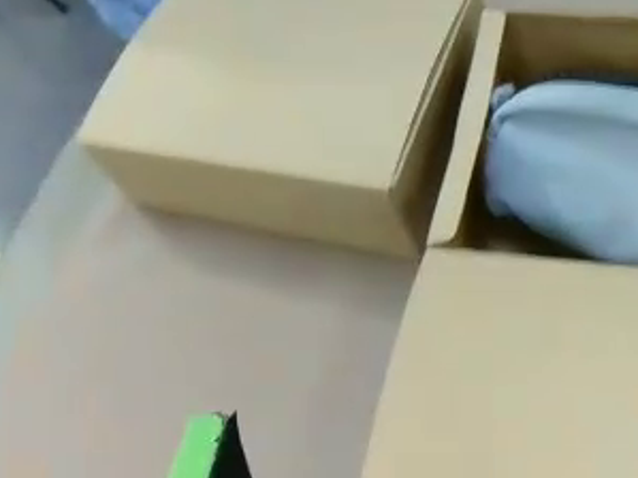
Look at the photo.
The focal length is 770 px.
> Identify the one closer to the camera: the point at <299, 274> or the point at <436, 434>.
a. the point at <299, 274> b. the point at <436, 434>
b
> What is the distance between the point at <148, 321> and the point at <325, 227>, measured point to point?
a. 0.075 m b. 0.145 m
b
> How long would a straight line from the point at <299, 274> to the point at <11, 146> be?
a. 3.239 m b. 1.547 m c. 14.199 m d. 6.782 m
b
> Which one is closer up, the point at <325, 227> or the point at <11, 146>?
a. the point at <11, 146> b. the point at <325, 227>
b
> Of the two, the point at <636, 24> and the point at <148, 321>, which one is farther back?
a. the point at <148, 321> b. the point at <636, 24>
a
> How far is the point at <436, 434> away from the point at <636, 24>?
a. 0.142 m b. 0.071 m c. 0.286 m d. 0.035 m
c
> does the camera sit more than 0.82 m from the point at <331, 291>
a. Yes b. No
b
